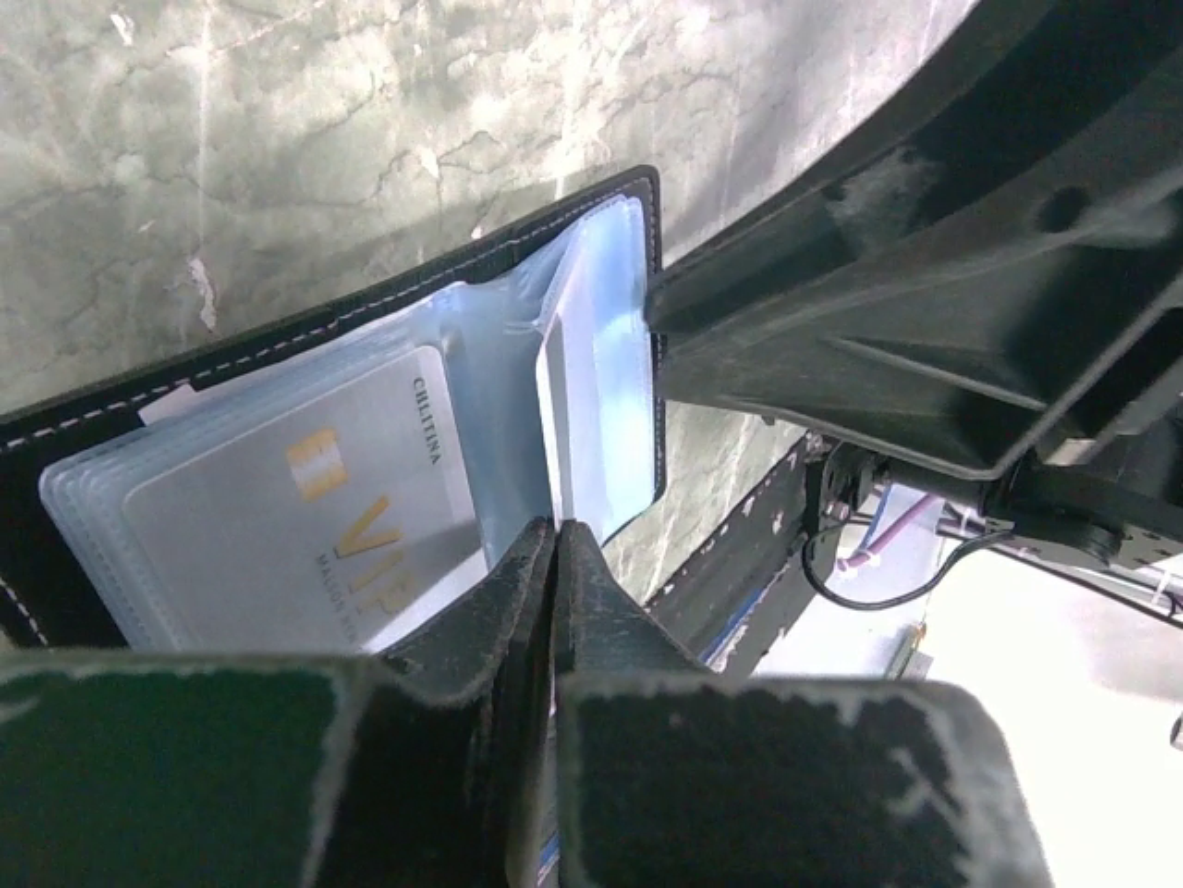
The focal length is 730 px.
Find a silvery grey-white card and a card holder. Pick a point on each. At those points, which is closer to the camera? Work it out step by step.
Silvery grey-white card: pixel (318, 531), depth ~ 12.2 cm
Card holder: pixel (50, 605), depth ~ 10.2 cm
Compare the depths: 10.2 < 12.2
Closer: card holder
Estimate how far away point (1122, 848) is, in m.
0.940
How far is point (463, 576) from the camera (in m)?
0.154
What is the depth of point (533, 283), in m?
0.154
